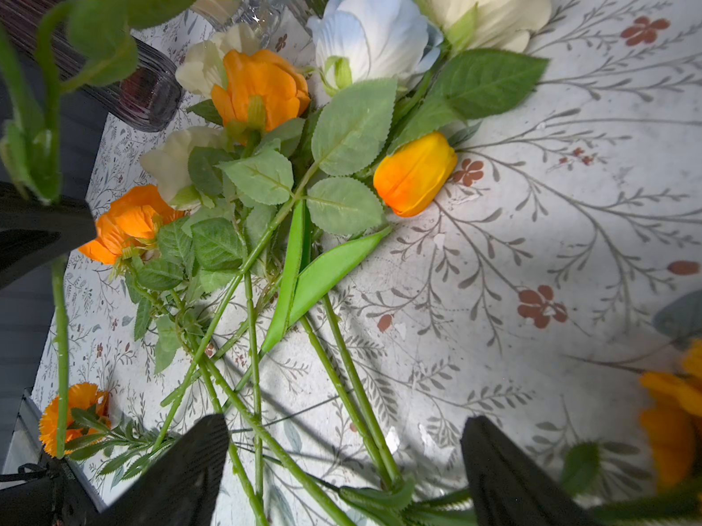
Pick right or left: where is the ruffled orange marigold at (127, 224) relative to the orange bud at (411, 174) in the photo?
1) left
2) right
1
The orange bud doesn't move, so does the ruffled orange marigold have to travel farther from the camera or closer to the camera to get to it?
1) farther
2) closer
2
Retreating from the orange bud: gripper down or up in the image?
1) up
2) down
2
